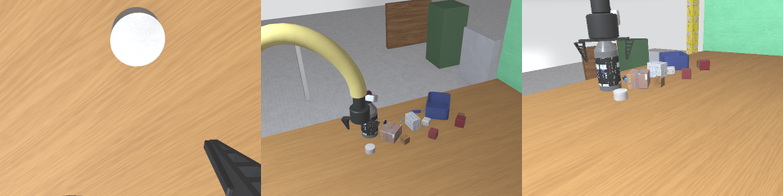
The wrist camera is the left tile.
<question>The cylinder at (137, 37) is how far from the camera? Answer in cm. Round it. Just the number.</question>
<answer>17</answer>
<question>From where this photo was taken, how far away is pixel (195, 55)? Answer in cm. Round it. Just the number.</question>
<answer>20</answer>
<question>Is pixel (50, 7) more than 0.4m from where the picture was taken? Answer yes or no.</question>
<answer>No</answer>
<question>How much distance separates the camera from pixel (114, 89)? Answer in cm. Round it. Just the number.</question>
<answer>21</answer>
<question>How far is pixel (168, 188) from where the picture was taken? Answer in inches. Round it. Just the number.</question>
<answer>11</answer>
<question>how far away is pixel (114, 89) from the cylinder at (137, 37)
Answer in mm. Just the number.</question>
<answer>57</answer>
